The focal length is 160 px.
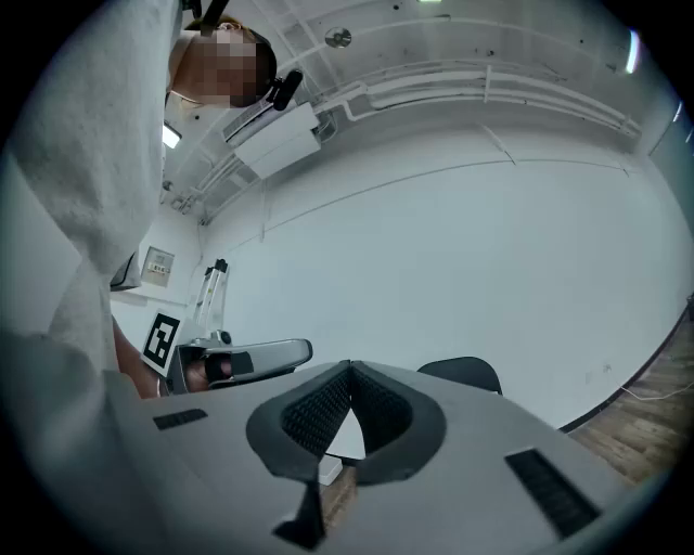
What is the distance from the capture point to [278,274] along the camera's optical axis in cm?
137.0

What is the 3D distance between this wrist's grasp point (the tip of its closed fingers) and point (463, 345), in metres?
0.94

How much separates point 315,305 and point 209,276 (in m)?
1.52

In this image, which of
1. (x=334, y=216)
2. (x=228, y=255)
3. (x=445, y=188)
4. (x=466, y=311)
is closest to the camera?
(x=466, y=311)

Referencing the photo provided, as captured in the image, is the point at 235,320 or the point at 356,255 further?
the point at 235,320

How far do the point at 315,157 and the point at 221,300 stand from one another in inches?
80.33

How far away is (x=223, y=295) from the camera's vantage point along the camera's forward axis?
1651mm

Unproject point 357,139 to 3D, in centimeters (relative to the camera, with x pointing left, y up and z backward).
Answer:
(-9.3, 156.9, -152.9)

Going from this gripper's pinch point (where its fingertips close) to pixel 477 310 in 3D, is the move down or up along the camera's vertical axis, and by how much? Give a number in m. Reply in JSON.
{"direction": "down", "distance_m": 0.127}

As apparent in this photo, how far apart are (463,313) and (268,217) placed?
1.99m

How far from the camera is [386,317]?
944mm

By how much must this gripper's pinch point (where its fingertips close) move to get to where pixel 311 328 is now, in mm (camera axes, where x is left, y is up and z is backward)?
(255, -308, -1003)

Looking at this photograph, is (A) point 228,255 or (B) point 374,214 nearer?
(B) point 374,214

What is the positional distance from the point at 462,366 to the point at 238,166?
2.90 meters

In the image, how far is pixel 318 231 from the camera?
1.32 m

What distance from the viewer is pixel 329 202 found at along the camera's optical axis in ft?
4.52

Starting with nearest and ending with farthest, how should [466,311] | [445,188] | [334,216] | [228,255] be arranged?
1. [466,311]
2. [445,188]
3. [334,216]
4. [228,255]

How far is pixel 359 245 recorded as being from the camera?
1141 mm

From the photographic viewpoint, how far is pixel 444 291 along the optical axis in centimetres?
85.7

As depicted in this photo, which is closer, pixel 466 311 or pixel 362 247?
pixel 466 311

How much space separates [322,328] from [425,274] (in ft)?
2.46

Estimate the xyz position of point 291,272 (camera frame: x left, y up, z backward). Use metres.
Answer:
(0.481, 0.043, -1.316)

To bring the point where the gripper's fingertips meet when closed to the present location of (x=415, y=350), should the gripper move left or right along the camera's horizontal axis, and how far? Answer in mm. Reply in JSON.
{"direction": "right", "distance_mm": 378}

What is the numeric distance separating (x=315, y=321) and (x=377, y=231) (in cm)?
77.2

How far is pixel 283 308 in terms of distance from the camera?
1.25 m

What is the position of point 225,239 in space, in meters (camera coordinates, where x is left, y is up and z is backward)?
(1.776, 0.556, -1.988)

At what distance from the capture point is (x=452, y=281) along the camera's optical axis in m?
0.85
